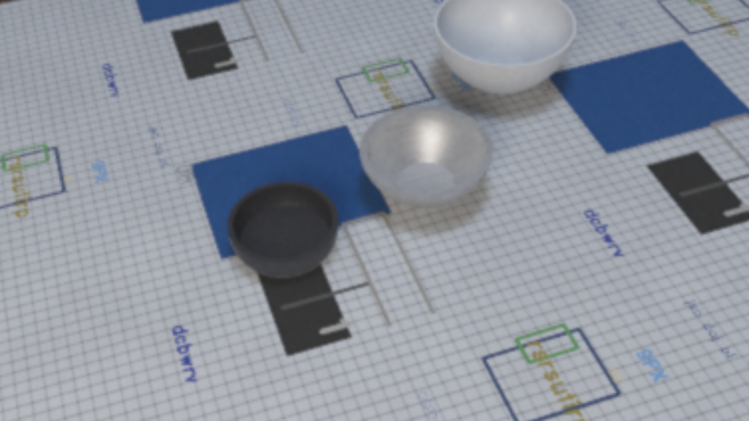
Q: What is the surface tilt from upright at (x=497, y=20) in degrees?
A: about 34°
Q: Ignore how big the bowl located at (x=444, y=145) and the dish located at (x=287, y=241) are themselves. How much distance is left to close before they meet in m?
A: about 0.029 metres
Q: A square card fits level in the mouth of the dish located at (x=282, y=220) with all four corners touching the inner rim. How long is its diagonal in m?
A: about 0.065 metres
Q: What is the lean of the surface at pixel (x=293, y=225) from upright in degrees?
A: about 90°
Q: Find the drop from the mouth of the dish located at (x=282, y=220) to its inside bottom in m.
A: about 0.017 metres
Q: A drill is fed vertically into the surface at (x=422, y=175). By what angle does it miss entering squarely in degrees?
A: about 0°
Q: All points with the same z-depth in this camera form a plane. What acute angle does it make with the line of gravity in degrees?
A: about 46°
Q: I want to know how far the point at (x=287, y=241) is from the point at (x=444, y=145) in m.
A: about 0.133 metres
